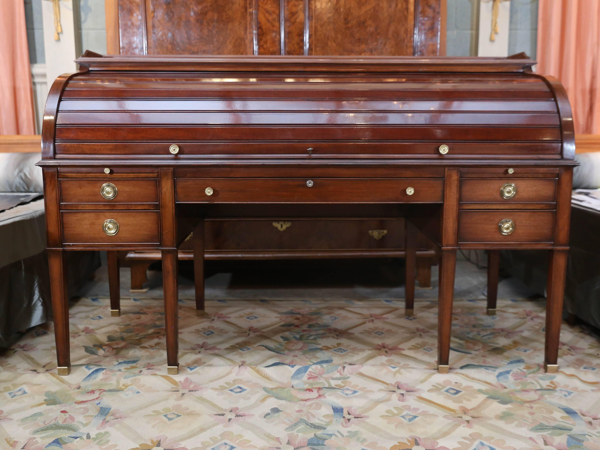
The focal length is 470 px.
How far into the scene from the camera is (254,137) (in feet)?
5.39

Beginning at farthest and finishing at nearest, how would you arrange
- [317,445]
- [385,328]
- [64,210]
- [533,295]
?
[533,295] > [385,328] > [64,210] > [317,445]

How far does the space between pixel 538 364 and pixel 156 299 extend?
1.90 metres

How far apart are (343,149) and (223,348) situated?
3.22 ft

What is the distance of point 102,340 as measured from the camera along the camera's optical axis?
6.78ft

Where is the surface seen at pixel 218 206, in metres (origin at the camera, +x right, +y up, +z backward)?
(-0.38, 0.08, -2.19)

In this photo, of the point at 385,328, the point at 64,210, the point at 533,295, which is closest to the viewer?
the point at 64,210

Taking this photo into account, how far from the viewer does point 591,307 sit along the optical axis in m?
2.08

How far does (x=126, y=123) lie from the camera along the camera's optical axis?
1.62m

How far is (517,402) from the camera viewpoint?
1578 millimetres

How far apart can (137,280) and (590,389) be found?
224 cm

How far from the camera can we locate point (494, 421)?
1.46m

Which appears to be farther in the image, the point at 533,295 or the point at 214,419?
the point at 533,295

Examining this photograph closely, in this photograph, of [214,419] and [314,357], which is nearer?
[214,419]

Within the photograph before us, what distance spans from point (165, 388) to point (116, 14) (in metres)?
2.19

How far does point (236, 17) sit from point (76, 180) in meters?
1.33

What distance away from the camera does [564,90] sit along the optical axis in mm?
1632

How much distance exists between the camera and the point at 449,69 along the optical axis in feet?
5.89

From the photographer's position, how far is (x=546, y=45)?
3023mm

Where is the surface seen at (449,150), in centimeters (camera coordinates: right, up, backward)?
(52, 26, -166)

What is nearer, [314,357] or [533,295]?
[314,357]

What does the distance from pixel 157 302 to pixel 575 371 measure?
1982mm

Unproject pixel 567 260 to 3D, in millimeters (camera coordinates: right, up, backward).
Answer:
(1209, -161, -2143)
